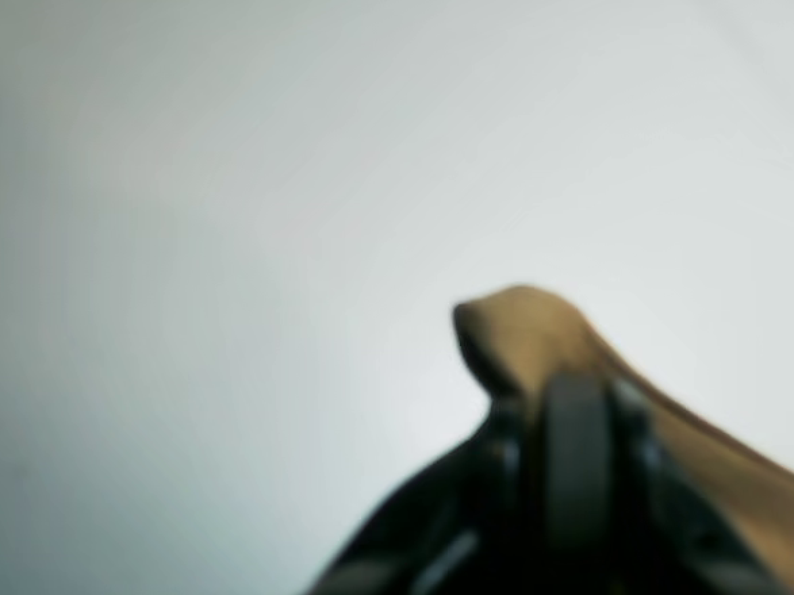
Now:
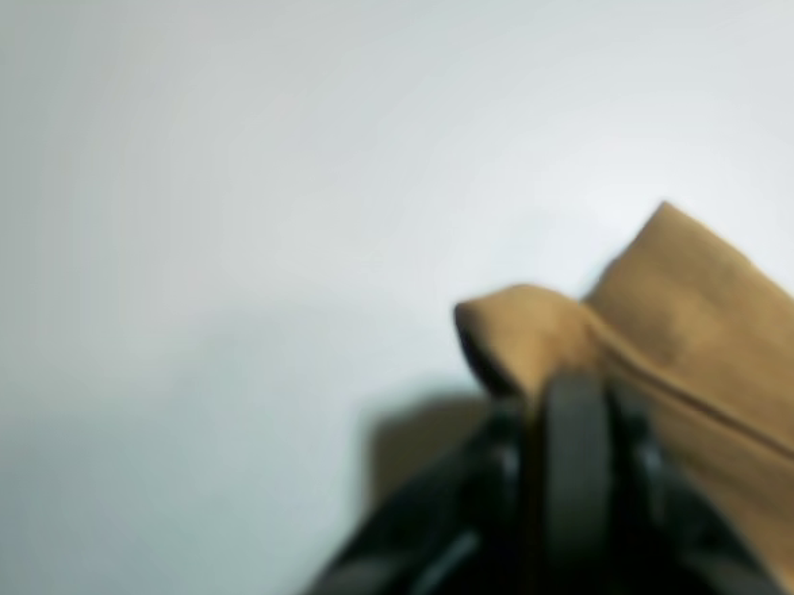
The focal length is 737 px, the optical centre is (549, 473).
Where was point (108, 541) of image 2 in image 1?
out of view
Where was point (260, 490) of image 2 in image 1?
out of view
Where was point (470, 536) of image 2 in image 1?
on the gripper
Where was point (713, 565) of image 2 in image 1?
on the gripper
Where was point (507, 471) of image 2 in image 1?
on the gripper
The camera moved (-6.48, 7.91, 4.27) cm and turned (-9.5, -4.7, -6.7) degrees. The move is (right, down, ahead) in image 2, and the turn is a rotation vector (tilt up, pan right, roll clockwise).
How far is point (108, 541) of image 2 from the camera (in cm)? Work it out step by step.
In image 1: out of view, so can't triangulate
Depth by eye: about 12.6 cm
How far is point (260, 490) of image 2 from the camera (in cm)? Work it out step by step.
In image 1: out of view, so can't triangulate
Depth by eye: about 13.3 cm
